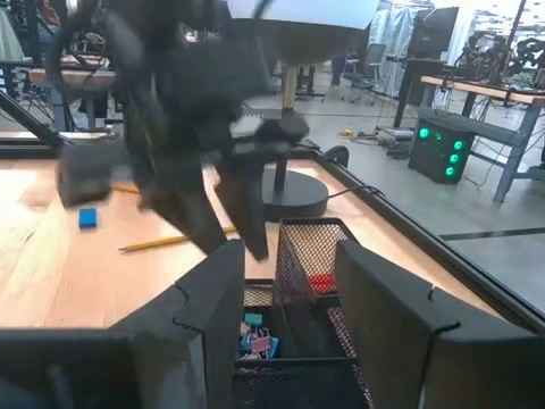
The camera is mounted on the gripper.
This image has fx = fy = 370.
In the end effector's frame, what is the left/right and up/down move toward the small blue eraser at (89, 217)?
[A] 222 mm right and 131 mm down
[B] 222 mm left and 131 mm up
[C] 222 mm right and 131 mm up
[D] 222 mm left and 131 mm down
[D]

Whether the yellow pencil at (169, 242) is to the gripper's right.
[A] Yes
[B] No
[B]

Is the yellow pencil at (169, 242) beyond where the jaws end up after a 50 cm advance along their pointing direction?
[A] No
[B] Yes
[A]

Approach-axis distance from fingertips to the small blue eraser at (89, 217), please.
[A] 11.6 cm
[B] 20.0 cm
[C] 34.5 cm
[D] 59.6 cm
[C]

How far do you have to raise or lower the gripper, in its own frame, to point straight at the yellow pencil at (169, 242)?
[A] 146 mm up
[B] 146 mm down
[B]

